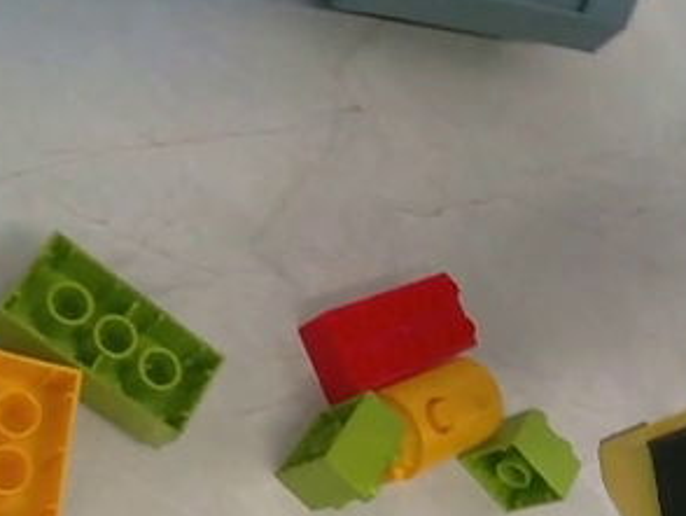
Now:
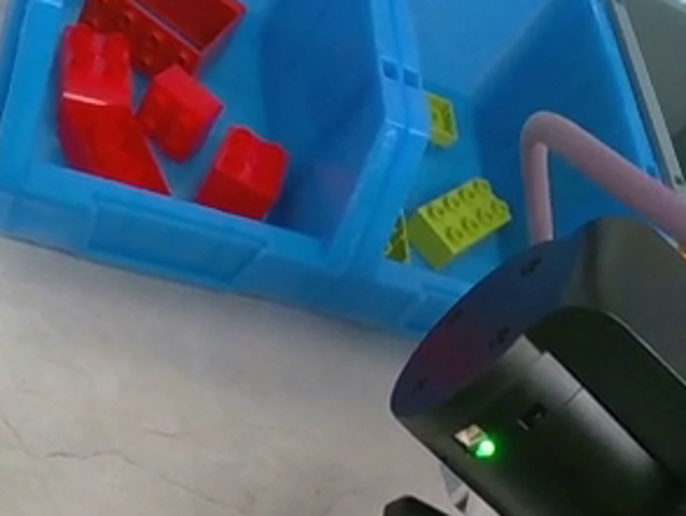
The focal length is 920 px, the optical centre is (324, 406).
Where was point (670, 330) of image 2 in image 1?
moved
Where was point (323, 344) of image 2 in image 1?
out of view
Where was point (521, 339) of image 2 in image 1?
moved
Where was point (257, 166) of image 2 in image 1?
out of view
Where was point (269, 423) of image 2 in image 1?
out of view
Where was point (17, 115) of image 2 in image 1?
out of view
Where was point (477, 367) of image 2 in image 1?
moved
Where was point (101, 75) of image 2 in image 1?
out of view
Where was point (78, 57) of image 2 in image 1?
out of view
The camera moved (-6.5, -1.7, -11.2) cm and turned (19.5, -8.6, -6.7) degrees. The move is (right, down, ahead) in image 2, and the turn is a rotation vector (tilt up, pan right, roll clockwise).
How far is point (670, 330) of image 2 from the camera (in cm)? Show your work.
In image 1: it moved, so can't triangulate
Depth ≈ 18.6 cm
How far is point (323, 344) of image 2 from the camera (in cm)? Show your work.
In image 1: out of view, so can't triangulate
Depth ≈ 45.1 cm
